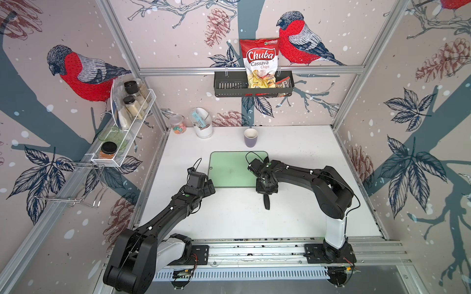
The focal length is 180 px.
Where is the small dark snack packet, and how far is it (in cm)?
(286, 82), 87.6 cm
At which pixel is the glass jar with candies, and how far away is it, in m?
(178, 123), 1.148 m
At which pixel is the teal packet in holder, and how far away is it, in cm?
(201, 121), 106.1 cm
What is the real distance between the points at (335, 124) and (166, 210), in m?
1.158
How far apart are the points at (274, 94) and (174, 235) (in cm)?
75.7
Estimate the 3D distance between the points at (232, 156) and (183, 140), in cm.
36.1
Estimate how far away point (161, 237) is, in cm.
47.1
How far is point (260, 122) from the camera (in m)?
1.255
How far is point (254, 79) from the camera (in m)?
0.879
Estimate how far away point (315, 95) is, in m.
1.120
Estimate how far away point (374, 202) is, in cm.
91.9
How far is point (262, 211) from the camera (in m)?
0.865
